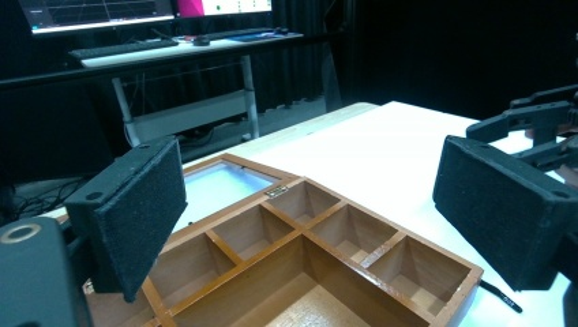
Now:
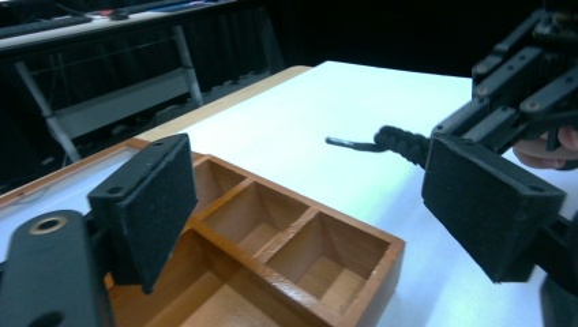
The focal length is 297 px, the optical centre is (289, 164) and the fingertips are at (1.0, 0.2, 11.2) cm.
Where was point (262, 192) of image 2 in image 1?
[353, 214]
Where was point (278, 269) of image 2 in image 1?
[375, 274]
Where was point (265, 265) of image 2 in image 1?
[366, 269]
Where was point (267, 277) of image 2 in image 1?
[369, 277]
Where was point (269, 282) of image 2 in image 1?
[370, 281]
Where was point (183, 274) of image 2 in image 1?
[288, 270]
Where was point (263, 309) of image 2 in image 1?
[353, 308]
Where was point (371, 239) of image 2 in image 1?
[452, 263]
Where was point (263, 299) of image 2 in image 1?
[357, 297]
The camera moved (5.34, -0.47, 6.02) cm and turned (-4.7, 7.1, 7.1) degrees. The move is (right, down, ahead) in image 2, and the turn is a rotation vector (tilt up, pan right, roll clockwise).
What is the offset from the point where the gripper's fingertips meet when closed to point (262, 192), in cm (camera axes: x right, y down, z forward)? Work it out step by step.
Match in image 1: (353, 214)
Lens distortion: small
Corrected for the turn = (353, 214) rotated by (4.7, -7.1, -7.1) degrees = (319, 183)
Shift in x = 319 - 262 = 57 px
Pixels from centre = 319 - 289 = 30 px
Depth = (focal length × move right - pixels from centre × move ahead) / shift = (297 × 5.34 - 30 × 6.02) / 57 = (1585.98 - 180.6) / 57 = 1405.38 / 57 = 24.7 cm
Right of the camera = (x - centre x) × depth / focal length = (262 - 289) × 24.7 / 297 = -2.2 cm
Down from the camera = (y - centre y) × depth / focal length = (192 - 164) × 24.7 / 297 = 2.3 cm
Offset = (right, down, depth) - fingertips = (-2.2, 2.3, 24.7) - (1.0, 0.2, 11.2) = (-3.2, 2.1, 13.5) cm
Would the fingertips close on that exact spot? no
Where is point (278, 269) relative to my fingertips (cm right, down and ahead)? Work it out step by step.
Match in image 1: (375, 274)
Lens distortion: small
Corrected for the turn = (375, 274) rotated by (4.7, -7.1, -7.1) degrees = (345, 236)
Shift in x = 345 - 278 = 67 px
Pixels from centre = 345 - 289 = 56 px
Depth = (focal length × move right - pixels from centre × move ahead) / shift = (297 × 5.34 - 56 × 6.02) / 67 = (1585.98 - 337.12) / 67 = 1248.86 / 67 = 18.6 cm
Right of the camera = (x - centre x) × depth / focal length = (278 - 289) × 18.6 / 297 = -0.7 cm
Down from the camera = (y - centre y) × depth / focal length = (269 - 164) × 18.6 / 297 = 6.6 cm
Offset = (right, down, depth) - fingertips = (-0.7, 6.6, 18.6) - (1.0, 0.2, 11.2) = (-1.7, 6.4, 7.4) cm
Would the fingertips close on that exact spot? no
